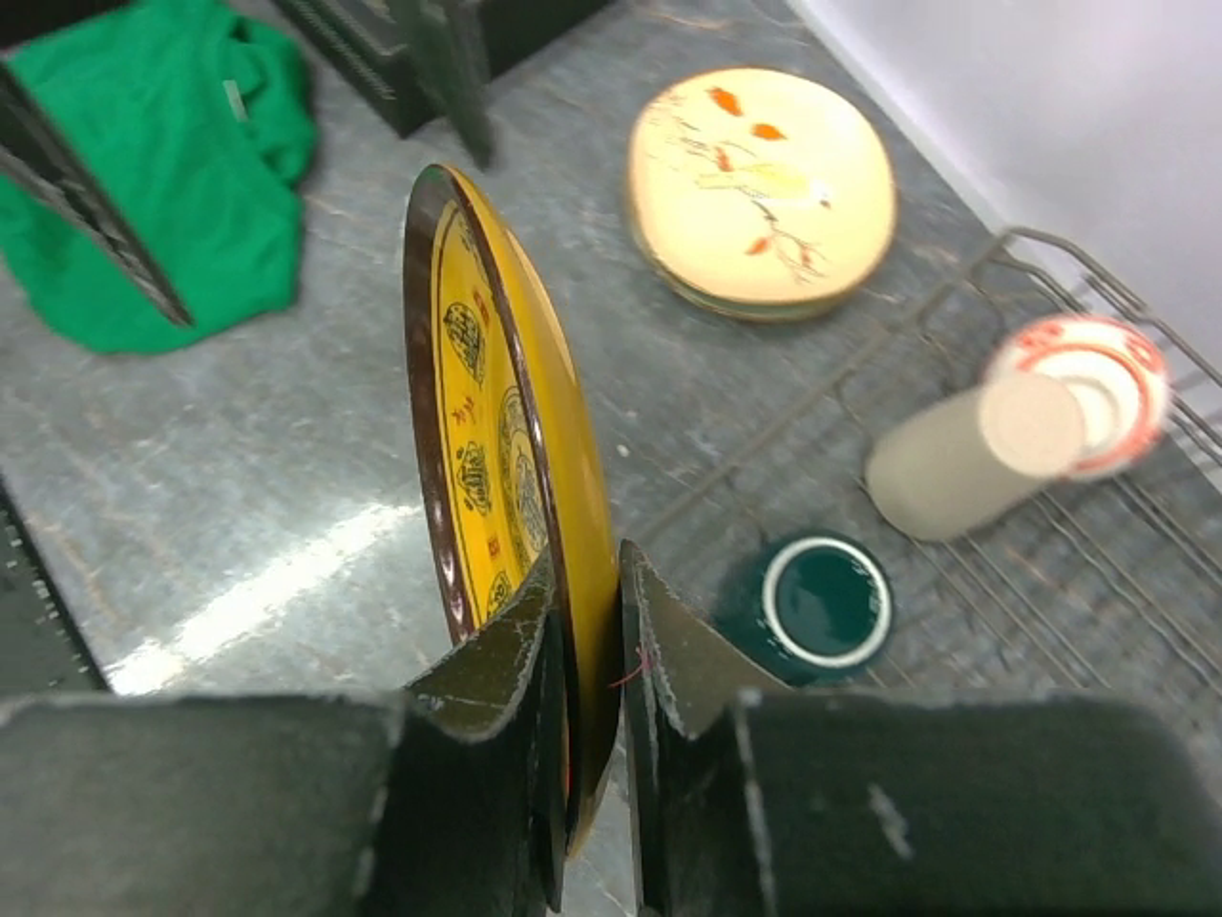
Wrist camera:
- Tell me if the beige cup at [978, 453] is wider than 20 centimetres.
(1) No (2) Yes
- (1)
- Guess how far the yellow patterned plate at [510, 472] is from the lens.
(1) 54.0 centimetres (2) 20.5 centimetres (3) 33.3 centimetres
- (2)
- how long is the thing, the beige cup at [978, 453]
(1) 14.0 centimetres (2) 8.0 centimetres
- (1)
